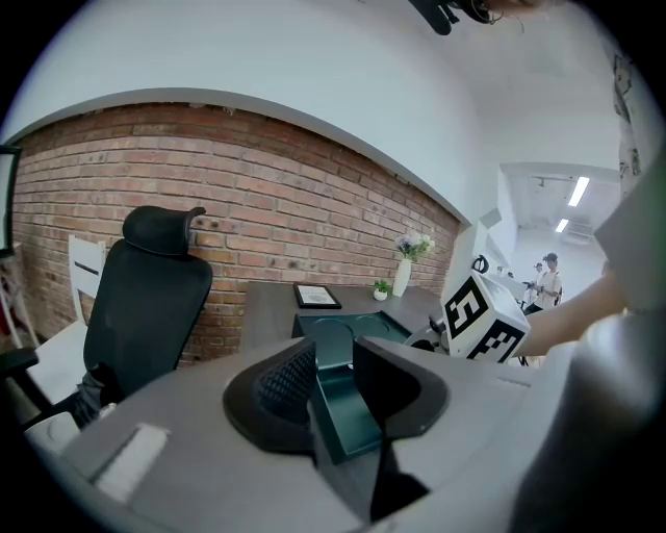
Input: Camera distance of the box at (x=349, y=334)? Measure in centimetres.
Output: 29.2 cm
Input: Camera distance of the spot at pixel (x=256, y=219)? Measure in centimetres.
Output: 56.7 cm
Input: Camera distance of the spot at pixel (x=295, y=252)? Measure in centimetres.
Output: 67.0 cm
Input: Camera distance of the spot at pixel (x=308, y=120)? Measure in centimetres.
Output: 45.8 cm
Input: Camera distance of the spot at pixel (x=439, y=318)? Measure in centimetres.
Output: 16.5 cm
Input: Camera distance of the spot at pixel (x=319, y=270)? Measure in centimetres.
Output: 74.5 cm
